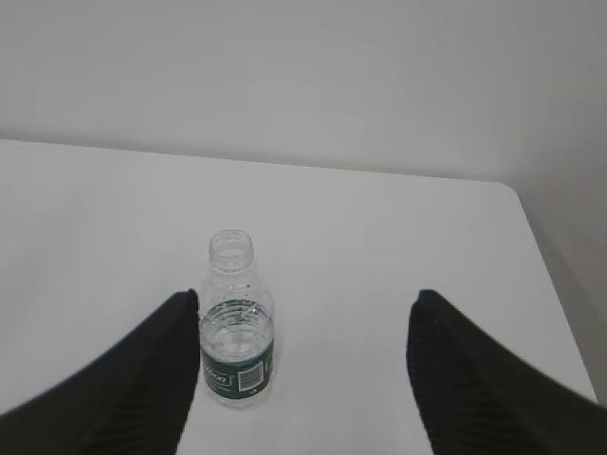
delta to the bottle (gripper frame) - Left: 4.4 cm, down: 13.9 cm, forward: 17.3 cm.
